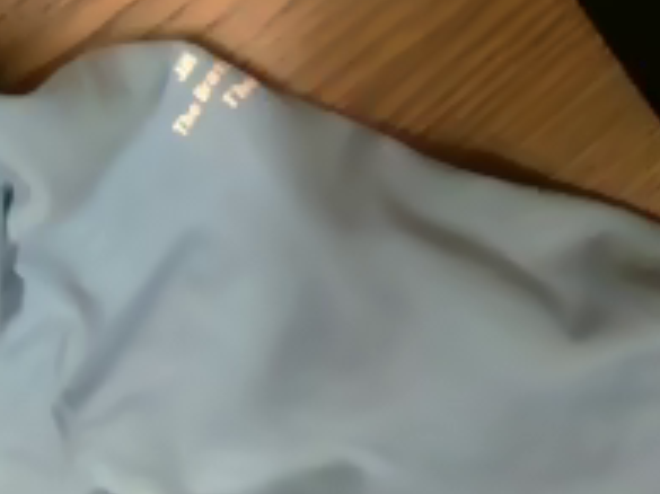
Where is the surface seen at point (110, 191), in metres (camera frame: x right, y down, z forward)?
(-0.063, -0.016, 0.326)

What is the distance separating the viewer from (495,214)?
0.32 metres

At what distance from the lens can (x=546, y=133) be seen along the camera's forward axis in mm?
316

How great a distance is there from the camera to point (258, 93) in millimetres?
316

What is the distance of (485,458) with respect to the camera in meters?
0.34

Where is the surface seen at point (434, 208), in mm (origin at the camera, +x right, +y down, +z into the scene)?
(32, -12, 323)

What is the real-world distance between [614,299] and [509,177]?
0.05 meters

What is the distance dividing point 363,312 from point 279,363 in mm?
31

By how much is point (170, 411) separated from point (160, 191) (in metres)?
0.07

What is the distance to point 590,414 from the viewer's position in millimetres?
340

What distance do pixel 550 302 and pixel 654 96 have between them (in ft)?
0.23

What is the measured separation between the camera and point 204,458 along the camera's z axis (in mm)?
349

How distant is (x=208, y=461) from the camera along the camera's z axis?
34.9cm

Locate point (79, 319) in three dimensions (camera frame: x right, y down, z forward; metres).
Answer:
(-0.074, 0.022, 0.338)

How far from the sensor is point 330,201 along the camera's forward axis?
32.4 centimetres

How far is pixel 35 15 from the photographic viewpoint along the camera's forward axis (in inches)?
12.33

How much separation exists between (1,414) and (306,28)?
152 millimetres

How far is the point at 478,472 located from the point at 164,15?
0.17 meters
